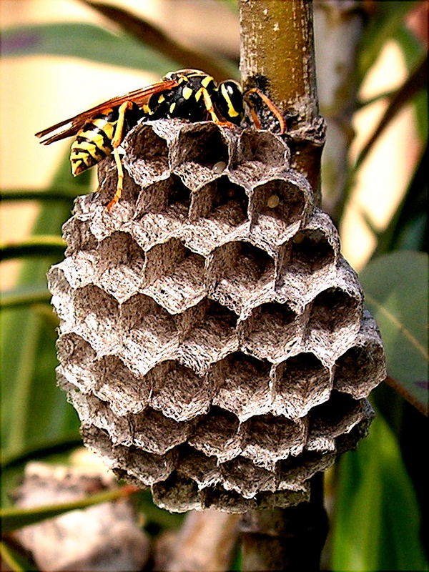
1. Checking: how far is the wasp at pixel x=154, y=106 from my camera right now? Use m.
0.108
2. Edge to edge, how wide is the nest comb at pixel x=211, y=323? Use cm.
2.8
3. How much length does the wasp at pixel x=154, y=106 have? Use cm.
2.1
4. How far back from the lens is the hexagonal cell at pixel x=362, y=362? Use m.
0.103
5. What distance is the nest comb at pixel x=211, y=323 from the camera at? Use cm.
10.3
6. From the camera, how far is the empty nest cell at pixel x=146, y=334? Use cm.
10.3
